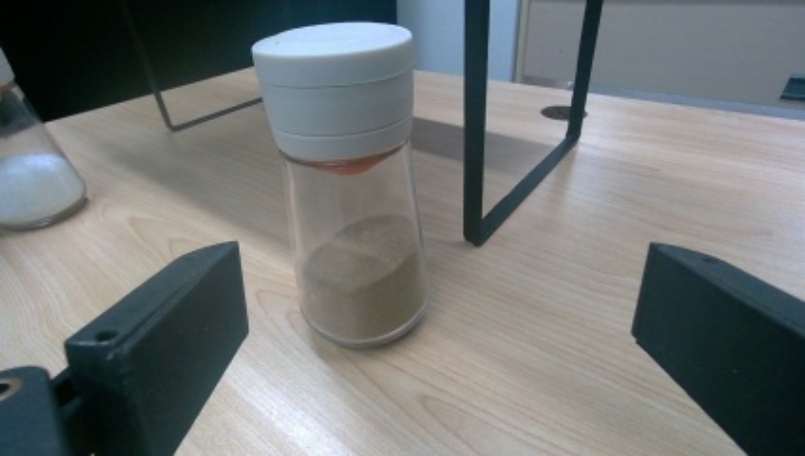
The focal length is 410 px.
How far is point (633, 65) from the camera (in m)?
1.27
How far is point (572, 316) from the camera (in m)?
0.20
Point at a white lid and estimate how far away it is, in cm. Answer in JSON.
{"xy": [333, 69], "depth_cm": 12.4}
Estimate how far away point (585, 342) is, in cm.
19.0
